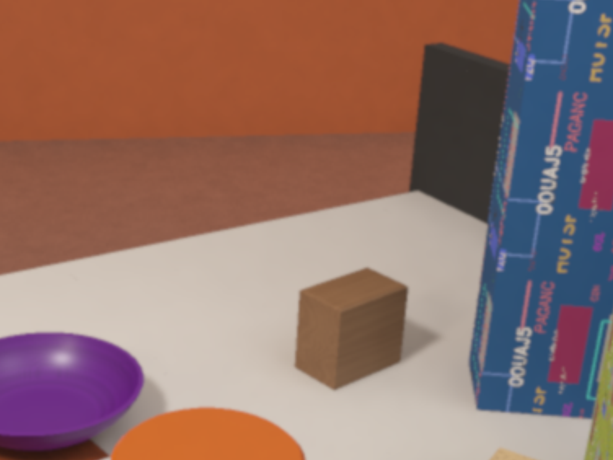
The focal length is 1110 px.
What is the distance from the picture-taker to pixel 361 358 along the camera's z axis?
67.1 centimetres

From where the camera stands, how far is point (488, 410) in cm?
65.3

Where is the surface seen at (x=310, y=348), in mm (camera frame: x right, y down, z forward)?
(2, 72, 671)

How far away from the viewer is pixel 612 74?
1.890ft

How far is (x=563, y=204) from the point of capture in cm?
60.3

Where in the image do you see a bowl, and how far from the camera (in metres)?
(38, 389), 0.636 metres

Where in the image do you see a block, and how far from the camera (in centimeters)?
(349, 327), 65.4 centimeters

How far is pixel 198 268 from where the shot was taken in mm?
820

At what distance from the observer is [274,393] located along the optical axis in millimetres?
658

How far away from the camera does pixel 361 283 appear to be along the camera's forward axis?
680 mm

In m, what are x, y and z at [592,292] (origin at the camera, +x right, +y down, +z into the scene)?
(0.160, 0.035, 0.622)

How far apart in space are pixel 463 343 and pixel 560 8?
9.91 inches

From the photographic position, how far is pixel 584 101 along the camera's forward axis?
1.909 ft
